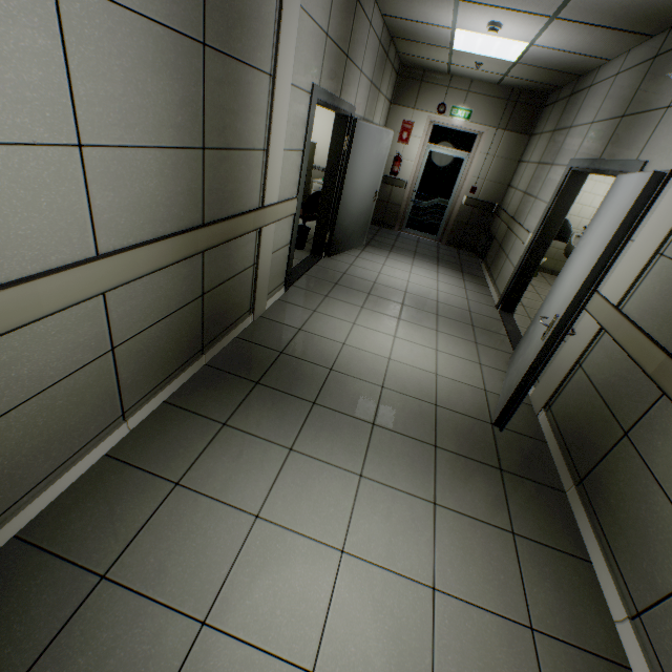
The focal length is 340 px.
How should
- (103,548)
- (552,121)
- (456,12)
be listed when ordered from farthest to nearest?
(552,121) → (456,12) → (103,548)

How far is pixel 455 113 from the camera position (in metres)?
7.22

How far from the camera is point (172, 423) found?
7.43ft

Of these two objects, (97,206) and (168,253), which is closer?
(97,206)

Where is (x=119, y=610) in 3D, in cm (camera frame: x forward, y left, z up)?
(142, 92, -116)

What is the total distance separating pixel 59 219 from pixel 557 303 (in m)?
3.22

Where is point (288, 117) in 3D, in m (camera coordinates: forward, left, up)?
(2.92, 0.42, 1.90)

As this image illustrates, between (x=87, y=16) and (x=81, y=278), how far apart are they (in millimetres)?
951

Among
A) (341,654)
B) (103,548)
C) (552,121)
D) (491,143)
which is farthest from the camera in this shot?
(491,143)

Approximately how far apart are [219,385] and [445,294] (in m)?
4.05

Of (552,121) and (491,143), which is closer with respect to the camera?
(552,121)

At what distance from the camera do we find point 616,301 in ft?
8.46

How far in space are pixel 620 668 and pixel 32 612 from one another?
2.65 metres

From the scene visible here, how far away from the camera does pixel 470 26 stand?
13.8 feet

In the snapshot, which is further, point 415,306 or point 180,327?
point 415,306

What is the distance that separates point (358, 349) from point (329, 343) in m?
0.32

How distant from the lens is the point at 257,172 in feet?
8.91

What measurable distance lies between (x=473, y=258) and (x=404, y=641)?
7.68 meters

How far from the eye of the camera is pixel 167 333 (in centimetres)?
223

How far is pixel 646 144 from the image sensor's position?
2.91 metres

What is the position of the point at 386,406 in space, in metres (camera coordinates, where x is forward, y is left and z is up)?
(2.86, -0.43, -0.60)

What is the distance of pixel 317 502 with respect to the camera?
2008mm

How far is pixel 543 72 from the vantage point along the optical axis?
17.4 ft
